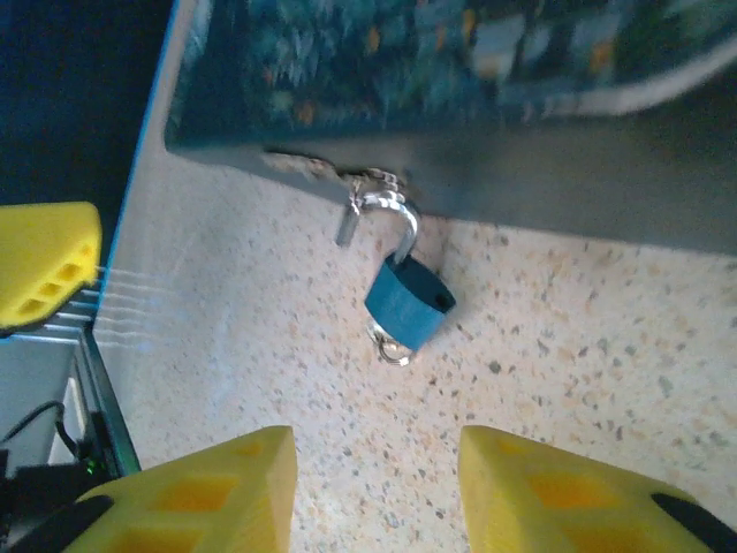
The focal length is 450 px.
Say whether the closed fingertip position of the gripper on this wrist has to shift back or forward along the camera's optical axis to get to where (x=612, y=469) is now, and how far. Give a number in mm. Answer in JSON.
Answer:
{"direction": "back", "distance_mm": 22}

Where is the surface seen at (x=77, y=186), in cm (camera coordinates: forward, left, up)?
(59.6, 39.1, 12.7)

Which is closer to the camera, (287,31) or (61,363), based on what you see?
(287,31)

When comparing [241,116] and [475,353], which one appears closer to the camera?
[241,116]

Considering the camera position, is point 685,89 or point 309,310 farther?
point 309,310

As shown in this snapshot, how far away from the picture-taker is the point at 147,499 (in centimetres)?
6.4

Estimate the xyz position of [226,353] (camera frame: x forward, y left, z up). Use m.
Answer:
(0.261, 0.084, -0.042)

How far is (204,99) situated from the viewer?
12.6cm

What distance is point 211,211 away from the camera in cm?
32.3

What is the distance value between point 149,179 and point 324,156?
18.51 inches

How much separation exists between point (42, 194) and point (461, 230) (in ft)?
2.08

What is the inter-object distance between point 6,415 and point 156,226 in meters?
0.41

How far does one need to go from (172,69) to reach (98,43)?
0.15 metres

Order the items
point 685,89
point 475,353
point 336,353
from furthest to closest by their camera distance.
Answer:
point 336,353
point 475,353
point 685,89

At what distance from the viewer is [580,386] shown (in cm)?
10.8

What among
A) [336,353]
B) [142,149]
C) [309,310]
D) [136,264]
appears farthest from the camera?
[142,149]

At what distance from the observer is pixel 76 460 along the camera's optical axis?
43.9 cm

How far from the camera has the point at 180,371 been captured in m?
0.31

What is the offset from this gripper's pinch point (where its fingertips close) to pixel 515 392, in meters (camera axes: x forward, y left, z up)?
(0.028, -0.038, 0.005)

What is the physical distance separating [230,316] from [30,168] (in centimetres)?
48.4

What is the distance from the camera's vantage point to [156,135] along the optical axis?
506 millimetres

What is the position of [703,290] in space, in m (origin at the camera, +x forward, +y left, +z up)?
(0.093, -0.069, -0.002)

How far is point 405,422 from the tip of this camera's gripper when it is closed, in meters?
0.06

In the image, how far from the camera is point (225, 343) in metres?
0.27

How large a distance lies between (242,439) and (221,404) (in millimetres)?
186

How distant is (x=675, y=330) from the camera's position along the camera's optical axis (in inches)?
3.75

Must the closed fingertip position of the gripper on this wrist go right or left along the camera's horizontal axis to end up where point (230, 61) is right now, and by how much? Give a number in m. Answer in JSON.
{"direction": "left", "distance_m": 0.037}
